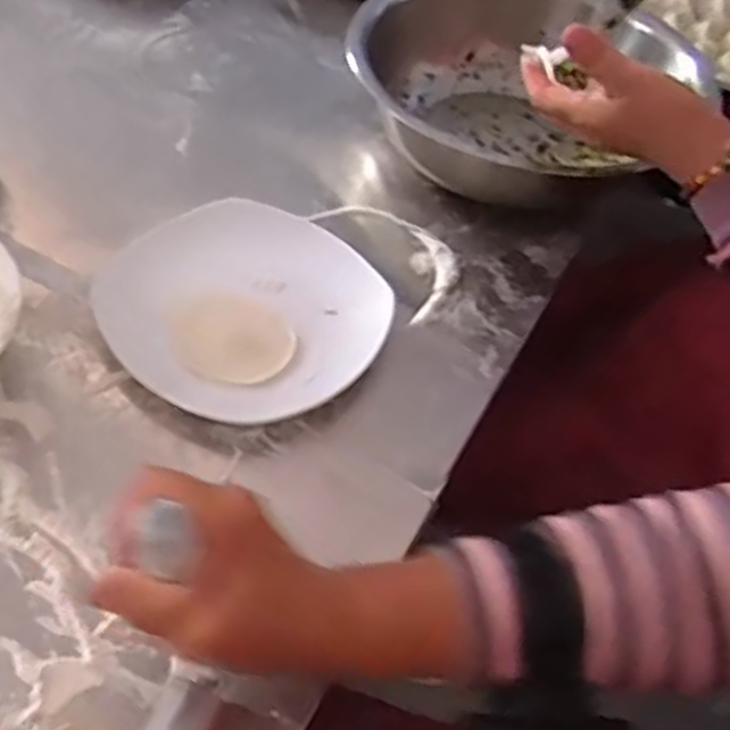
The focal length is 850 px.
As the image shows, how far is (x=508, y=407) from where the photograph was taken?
2.415 feet

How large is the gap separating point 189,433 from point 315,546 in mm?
105

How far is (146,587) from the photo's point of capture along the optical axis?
1.135 feet

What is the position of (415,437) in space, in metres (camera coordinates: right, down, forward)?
(0.031, 0.045, 0.543)

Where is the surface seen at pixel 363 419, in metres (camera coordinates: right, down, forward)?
(-0.002, 0.034, 0.542)

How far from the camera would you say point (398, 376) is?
0.571 metres

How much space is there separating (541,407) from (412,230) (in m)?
0.188

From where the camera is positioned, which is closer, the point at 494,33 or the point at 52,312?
the point at 52,312

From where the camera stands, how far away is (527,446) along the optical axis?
2.393ft

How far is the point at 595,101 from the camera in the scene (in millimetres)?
565

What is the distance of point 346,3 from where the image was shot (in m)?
0.930

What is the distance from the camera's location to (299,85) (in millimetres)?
807

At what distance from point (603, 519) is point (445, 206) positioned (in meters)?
0.347

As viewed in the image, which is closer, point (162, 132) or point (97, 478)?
point (97, 478)

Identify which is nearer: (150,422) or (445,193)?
(150,422)

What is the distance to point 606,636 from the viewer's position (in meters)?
0.389

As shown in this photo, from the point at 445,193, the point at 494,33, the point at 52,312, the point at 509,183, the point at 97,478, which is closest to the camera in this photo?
the point at 97,478

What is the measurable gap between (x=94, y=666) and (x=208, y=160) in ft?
1.420

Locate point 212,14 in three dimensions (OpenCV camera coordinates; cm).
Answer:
(-15.7, -35.8, 84.9)

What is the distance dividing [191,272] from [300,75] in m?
0.331

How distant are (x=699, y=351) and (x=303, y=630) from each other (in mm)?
415

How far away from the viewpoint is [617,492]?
697 millimetres

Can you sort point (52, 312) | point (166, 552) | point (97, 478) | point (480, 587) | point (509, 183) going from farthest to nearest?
point (509, 183) > point (52, 312) > point (97, 478) > point (480, 587) > point (166, 552)
